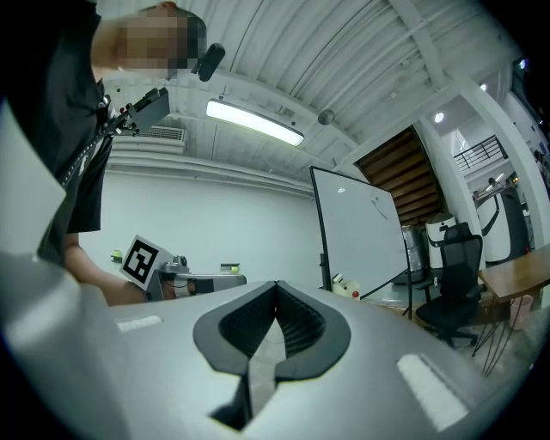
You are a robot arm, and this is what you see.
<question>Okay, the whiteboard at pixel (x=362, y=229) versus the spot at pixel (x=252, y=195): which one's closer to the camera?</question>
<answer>whiteboard at pixel (x=362, y=229)</answer>
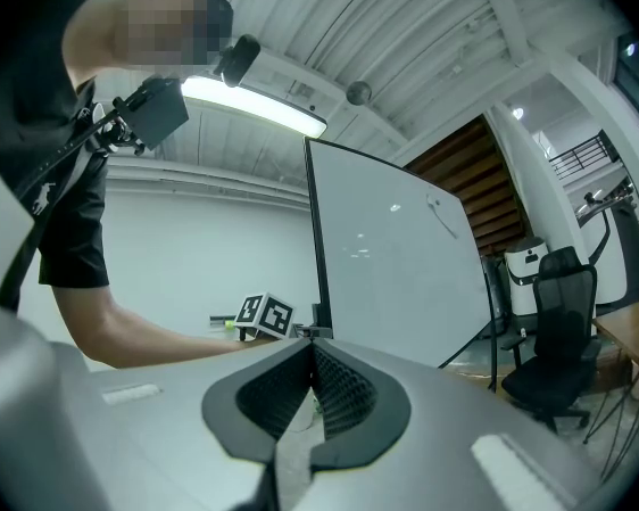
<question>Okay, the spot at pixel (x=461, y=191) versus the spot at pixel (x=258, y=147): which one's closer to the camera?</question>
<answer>spot at pixel (x=258, y=147)</answer>
